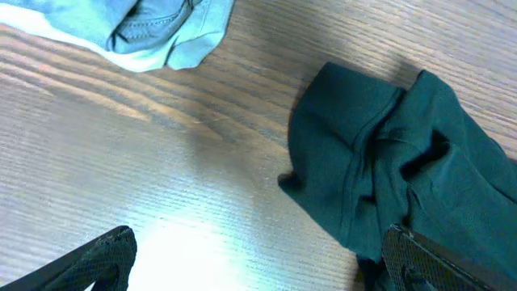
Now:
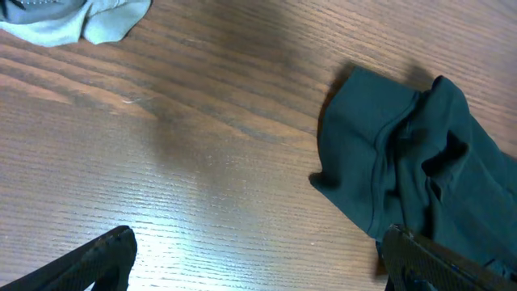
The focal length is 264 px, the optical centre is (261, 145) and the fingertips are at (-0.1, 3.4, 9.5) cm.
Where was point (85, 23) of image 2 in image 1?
[170, 52]
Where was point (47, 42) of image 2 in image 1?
[137, 68]
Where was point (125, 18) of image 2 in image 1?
[202, 48]
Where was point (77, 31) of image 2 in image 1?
[163, 59]
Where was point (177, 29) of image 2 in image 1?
[245, 57]
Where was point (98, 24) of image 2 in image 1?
[180, 53]
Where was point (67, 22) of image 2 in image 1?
[156, 51]
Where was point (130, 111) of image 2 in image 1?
[198, 131]
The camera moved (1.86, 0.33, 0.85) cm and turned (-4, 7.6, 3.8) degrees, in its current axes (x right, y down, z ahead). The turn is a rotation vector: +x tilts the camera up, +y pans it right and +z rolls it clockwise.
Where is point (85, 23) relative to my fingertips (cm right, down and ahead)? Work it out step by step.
In image 1: (170, 52)
Lens distortion: small
Corrected for the turn = (170, 52) rotated by (4, -7.6, -3.8) degrees = (118, 32)
Parallax in x = 118 - 85 = 33 px
Pixels from centre = 118 - 261 = -143 px
Depth = (focal length * move right - pixels from centre * move ahead) / parallax = (264 * 1.86 - (-143) * 0.85) / 33 = (491.04 - (-121.55)) / 33 = 612.59 / 33 = 18.6 cm
Right of the camera: about -12.6 cm
Down from the camera: about -8.7 cm
From the fingertips = (right, down, depth) - fingertips = (-12.6, -8.7, 18.6) - (-0.1, 3.4, 9.5) = (-12.5, -12.1, 9.1) cm
Between the fingers? no
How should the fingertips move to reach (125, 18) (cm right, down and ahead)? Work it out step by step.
In image 1: (202, 48)
Lens distortion: small
Corrected for the turn = (202, 48) rotated by (4, -7.6, -3.8) degrees = (154, 28)
Parallax in x = 154 - 125 = 29 px
Pixels from centre = 154 - 261 = -107 px
Depth = (focal length * move right - pixels from centre * move ahead) / parallax = (264 * 1.86 - (-107) * 0.85) / 29 = (491.04 - (-90.95)) / 29 = 581.99 / 29 = 20.1 cm
Right of the camera: about -10.5 cm
Down from the camera: about -9.8 cm
From the fingertips = (right, down, depth) - fingertips = (-10.5, -9.8, 20.1) - (-0.1, 3.4, 9.5) = (-10.4, -13.2, 10.6) cm
Between the fingers? no
